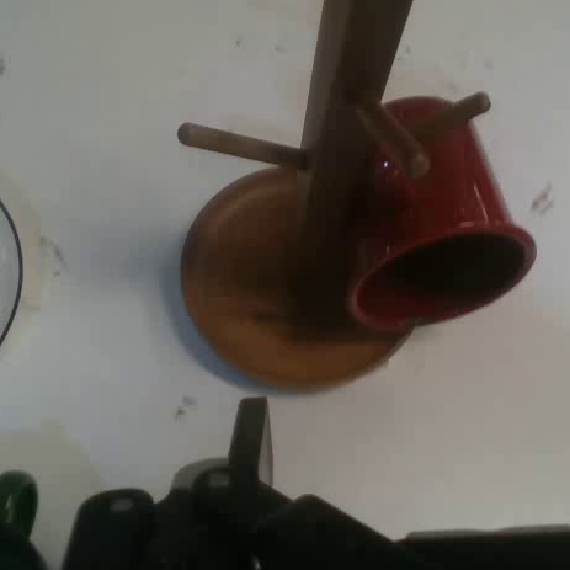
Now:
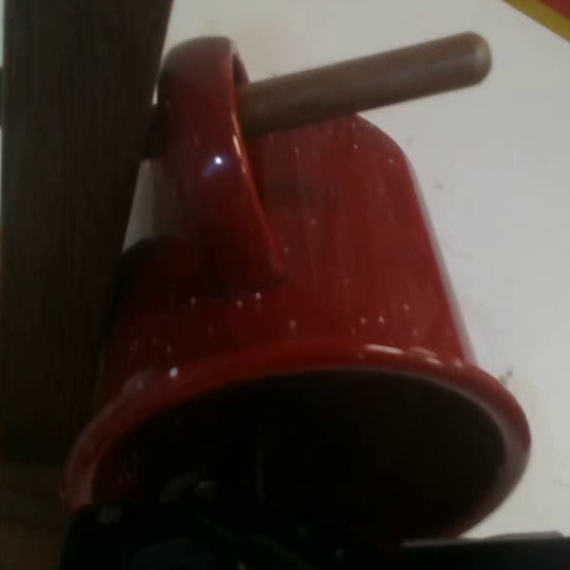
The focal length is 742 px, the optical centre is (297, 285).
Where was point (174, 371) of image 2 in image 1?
[386, 248]
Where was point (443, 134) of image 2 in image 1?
[486, 20]
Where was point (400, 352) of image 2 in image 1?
[473, 223]
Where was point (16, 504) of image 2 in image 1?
[303, 312]
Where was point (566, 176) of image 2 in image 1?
out of view
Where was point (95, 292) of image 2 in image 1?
[342, 220]
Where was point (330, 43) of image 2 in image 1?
out of view
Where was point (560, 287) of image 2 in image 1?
out of view
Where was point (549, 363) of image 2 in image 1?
out of view
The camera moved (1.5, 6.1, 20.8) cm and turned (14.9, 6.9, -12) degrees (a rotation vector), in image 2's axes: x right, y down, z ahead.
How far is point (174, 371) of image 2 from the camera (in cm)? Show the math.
Match in image 1: (386, 248)
Lens distortion: small
With the camera's turn undone = (386, 248) rotated by (-14.9, -6.9, 12) degrees = (283, 452)
Disparity in x = 283 - 174 = 109 px
Pixels from centre = 283 - 297 = -14 px
Depth = (focal length * move right - pixels from centre * move ahead) / disparity = (742 * 1.5 - (-14) * 20.8) / 109 = (1113 - (-291.2)) / 109 = 1404.2 / 109 = 12.9 cm
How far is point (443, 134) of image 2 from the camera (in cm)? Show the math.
Match in image 1: (486, 20)
Lens distortion: small
With the camera's turn undone = (486, 20) rotated by (-14.9, -6.9, 12) degrees = (414, 258)
Disparity in y = 258 - 134 = 124 px
Pixels from centre = 258 - 285 = -27 px
Depth = (focal length * move down - pixels from centre * move ahead) / disparity = (742 * 6.1 - (-27) * 20.8) / 124 = (4526.2 - (-561.6)) / 124 = 5087.8 / 124 = 41.0 cm
